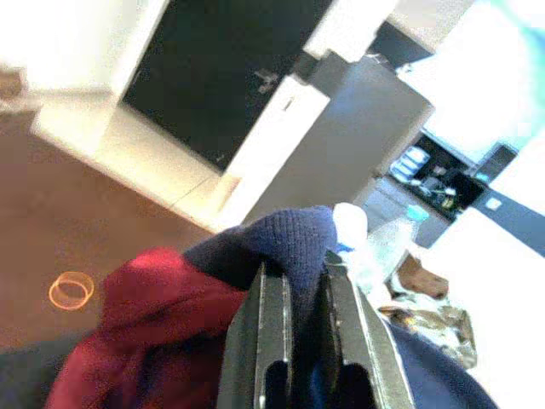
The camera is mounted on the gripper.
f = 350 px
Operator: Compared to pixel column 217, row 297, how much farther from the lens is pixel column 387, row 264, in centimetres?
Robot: 51.9 centimeters.
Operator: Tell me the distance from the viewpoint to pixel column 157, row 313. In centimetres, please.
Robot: 9.8 centimeters.
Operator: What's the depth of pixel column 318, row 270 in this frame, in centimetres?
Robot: 8.3 centimeters.
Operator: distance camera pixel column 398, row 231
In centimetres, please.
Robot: 60.5 centimeters.
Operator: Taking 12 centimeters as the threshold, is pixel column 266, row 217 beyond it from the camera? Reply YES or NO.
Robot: NO.
